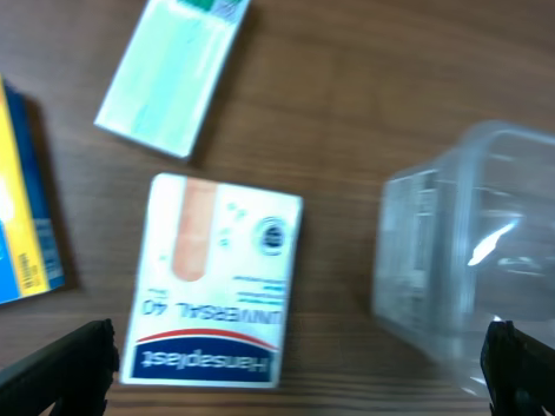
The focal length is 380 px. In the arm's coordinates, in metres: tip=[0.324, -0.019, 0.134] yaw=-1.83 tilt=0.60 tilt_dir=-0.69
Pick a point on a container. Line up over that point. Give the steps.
Container: at (501, 215)
Where the gripper would land: (240, 285)
Offset right in the picture ~ 0.210 m
Offset up in the picture ~ 0.043 m
Picture right, in the arm's axes = (cos(yaw), sin(yaw)) = (cos(-1.83), sin(-1.83)) = (-0.256, -0.967)
Picture up, in the arm's axes = (-sin(yaw), cos(yaw)) = (0.967, -0.256)
Move = offset right * picture right + offset up * picture up = 0.210 * (-0.256, -0.967) + 0.043 * (0.967, -0.256) = (-0.012, -0.214) m
Target = tip + move = (0.324, -0.019) + (-0.012, -0.214) = (0.312, -0.233) m
Length of the move = sqrt((-0.012)**2 + (-0.214)**2) = 0.214 m
Lined up already (within 0.02 m)? 0.214 >= 0.02, so no
